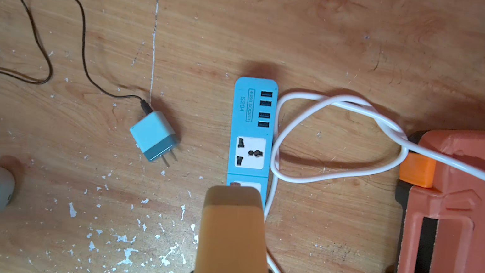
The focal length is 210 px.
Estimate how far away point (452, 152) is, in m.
0.224
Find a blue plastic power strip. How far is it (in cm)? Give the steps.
Pixel: (255, 91)
Opposite edges: (230, 139), (272, 143)
Size in pixels = √((272 − 230)² + (143 − 139)²) = 42 px
True size ≈ 4.8 cm
Depth = focal length × true size / size in pixels = 210 × 4.8 / 42 = 24.0 cm
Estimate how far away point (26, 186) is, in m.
0.289
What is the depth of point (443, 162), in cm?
22.7
